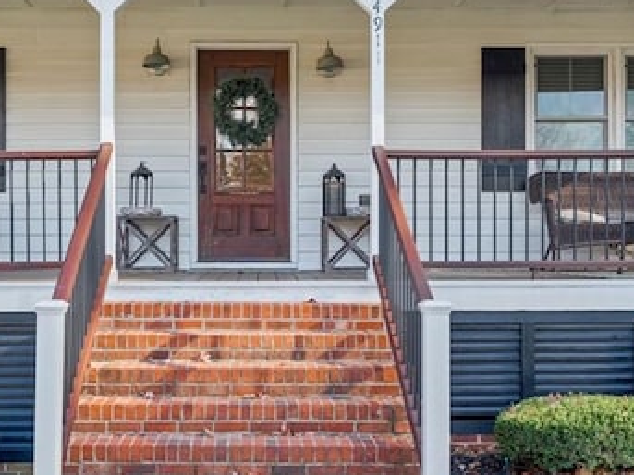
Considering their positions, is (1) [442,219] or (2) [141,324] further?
(1) [442,219]

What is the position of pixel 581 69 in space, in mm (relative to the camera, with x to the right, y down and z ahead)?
(2510, -1612, 8204)

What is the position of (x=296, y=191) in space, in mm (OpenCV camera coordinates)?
(-197, -438, 7959)

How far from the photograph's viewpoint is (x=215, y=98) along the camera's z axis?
25.9ft

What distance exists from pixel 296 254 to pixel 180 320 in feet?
7.90

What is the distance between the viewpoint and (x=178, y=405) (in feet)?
16.5

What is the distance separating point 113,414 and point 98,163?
1.65m

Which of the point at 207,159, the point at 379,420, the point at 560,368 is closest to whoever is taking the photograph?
the point at 379,420

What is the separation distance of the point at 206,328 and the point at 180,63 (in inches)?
124

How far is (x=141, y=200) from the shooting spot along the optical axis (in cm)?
783

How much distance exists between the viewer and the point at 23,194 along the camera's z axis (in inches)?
304

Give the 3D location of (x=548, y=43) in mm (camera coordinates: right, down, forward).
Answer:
(2179, -1844, 8100)

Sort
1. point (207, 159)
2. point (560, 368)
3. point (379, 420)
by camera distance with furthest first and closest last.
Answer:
point (207, 159)
point (560, 368)
point (379, 420)

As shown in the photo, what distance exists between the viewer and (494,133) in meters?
8.02

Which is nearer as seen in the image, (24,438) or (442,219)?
(24,438)

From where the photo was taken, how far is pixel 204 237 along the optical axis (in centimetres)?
794

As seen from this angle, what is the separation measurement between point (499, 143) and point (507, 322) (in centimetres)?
245

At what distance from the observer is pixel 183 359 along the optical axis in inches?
214

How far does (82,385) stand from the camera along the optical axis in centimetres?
504

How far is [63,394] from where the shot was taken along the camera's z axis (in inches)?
170

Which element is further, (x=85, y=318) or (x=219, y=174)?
(x=219, y=174)

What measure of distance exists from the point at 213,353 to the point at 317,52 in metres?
3.53

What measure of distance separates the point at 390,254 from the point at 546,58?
11.7 feet
